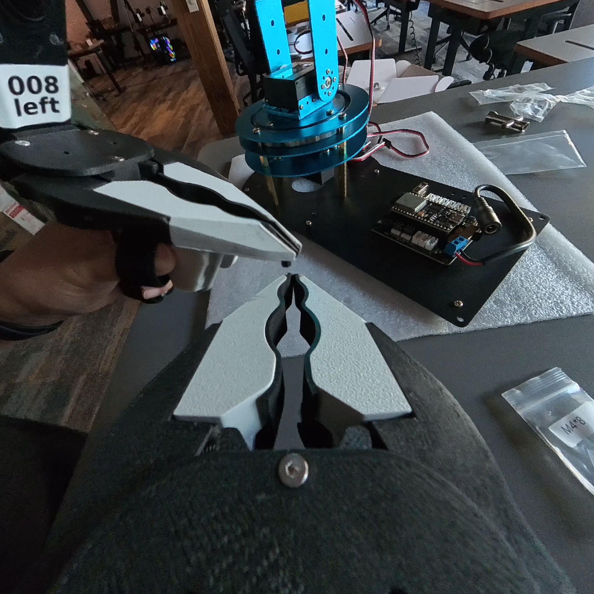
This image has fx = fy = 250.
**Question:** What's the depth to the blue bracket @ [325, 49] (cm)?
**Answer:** Approximately 18.4 centimeters.

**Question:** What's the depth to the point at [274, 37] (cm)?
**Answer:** Approximately 20.4 centimeters.

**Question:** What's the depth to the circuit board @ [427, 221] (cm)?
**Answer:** Approximately 18.9 centimeters.

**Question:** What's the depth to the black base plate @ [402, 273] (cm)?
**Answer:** Approximately 18.7 centimeters.

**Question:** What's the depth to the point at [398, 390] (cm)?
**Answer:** Approximately 7.0 centimeters.

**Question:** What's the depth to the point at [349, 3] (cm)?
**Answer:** Approximately 423.9 centimeters.

